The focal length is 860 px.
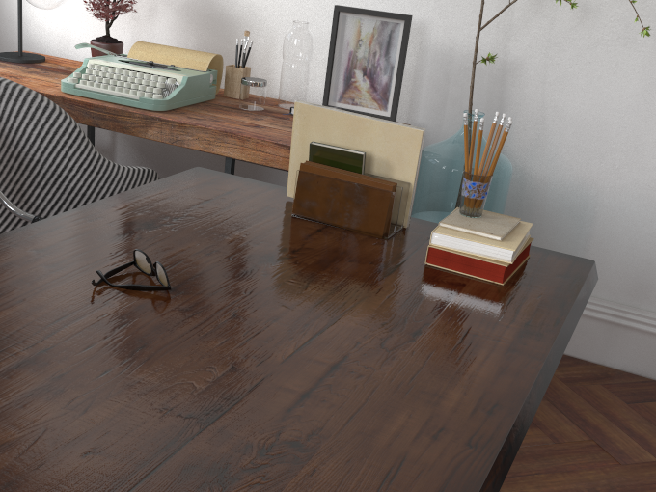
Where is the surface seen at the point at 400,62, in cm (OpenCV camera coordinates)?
(25, -63, 301)

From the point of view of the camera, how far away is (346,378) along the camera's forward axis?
4.02ft

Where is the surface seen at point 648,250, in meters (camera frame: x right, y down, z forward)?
(1.10, 0.02, 3.04)

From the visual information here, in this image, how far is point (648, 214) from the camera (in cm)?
301

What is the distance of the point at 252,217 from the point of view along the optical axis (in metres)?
1.87

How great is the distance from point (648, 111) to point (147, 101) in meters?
1.65

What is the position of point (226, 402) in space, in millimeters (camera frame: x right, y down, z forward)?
(-134, 207, 1117)

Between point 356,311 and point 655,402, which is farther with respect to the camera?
point 655,402

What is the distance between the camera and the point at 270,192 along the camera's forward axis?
2067mm

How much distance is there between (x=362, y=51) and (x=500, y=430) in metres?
2.14

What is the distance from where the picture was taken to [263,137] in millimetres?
2644

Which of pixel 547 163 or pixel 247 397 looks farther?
pixel 547 163

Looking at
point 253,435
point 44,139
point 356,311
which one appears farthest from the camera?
point 44,139

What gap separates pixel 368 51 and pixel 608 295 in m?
1.22

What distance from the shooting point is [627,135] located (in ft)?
9.74

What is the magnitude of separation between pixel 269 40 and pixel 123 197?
1.67 m

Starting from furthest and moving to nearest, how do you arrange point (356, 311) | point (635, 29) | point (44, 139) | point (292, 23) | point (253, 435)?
point (292, 23) > point (635, 29) > point (44, 139) > point (356, 311) > point (253, 435)

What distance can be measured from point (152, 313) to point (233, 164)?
1.48 metres

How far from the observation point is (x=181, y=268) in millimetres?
1539

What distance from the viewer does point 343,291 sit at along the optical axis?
1.53 m

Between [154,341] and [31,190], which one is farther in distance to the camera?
[31,190]

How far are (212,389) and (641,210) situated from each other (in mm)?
2252

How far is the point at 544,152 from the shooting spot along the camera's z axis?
10.1 ft
